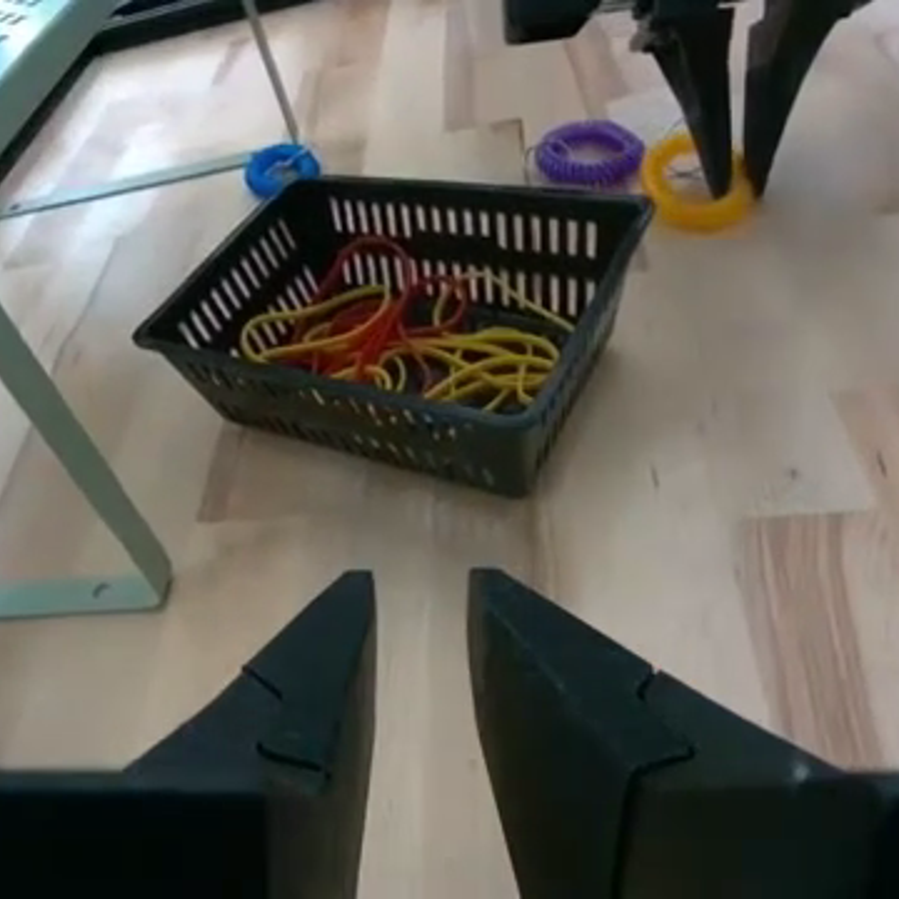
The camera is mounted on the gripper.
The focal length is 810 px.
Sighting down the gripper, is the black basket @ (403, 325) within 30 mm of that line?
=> Yes.
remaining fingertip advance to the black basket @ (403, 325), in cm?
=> 22.8 cm or so.
